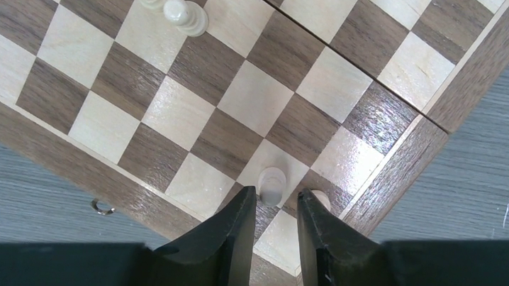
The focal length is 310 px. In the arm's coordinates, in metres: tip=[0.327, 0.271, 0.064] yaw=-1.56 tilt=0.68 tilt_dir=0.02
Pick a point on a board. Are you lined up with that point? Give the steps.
Board: pixel (157, 113)
Spot straight below the gripper: (275, 185)
Gap right in the picture ≈ -0.064 m
Gap up in the picture ≈ 0.037 m
Picture right, in the arm's axes = (cos(yaw), sin(yaw)) = (cos(-1.56), sin(-1.56)) = (0.011, -1.000)
Picture up, in the arm's axes = (-sin(yaw), cos(yaw)) = (1.000, 0.011)
Move = gap right * picture right + gap up * picture up = -0.064 * (0.011, -1.000) + 0.037 * (1.000, 0.011) = (0.036, 0.064) m
Target = tip + move = (0.327, 0.271) + (0.036, 0.064) = (0.363, 0.335) m
Distance to move = sqrt(0.036^2 + 0.064^2) = 0.073 m
Lined up (within 0.02 m)? 0.073 >= 0.02, so no
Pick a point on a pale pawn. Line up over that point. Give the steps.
Pale pawn: pixel (185, 14)
Spot straight below the gripper: (275, 185)
Gap right in the picture ≈ -0.037 m
Gap up in the picture ≈ 0.080 m
Picture right, in the arm's axes = (cos(yaw), sin(yaw)) = (cos(-1.56), sin(-1.56)) = (0.011, -1.000)
Picture up, in the arm's axes = (-sin(yaw), cos(yaw)) = (1.000, 0.011)
Move = gap right * picture right + gap up * picture up = -0.037 * (0.011, -1.000) + 0.080 * (1.000, 0.011) = (0.080, 0.038) m
Target = tip + move = (0.327, 0.271) + (0.080, 0.038) = (0.407, 0.309) m
Distance to move = sqrt(0.080^2 + 0.038^2) = 0.089 m
Lined up before moving (within 0.02 m)? 0.089 >= 0.02, so no
